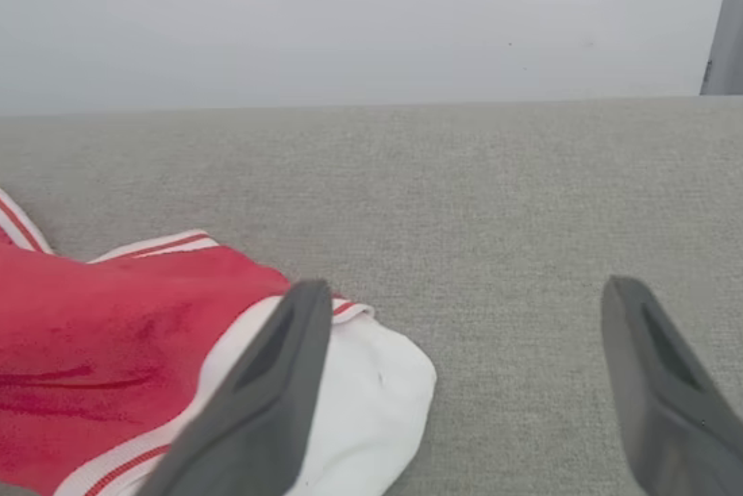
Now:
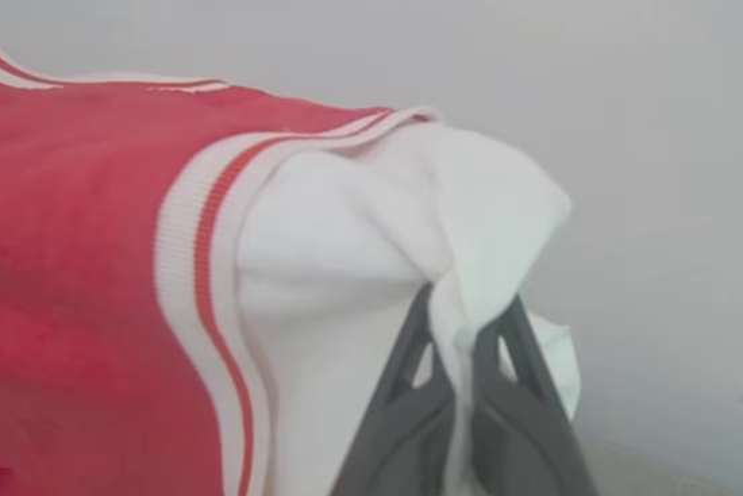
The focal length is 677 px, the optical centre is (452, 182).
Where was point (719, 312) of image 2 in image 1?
out of view
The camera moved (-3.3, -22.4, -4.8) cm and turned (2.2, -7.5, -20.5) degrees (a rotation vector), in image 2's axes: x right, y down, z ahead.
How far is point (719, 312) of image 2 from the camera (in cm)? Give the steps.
In image 1: out of view, so can't triangulate
Estimated depth ≈ 53.6 cm
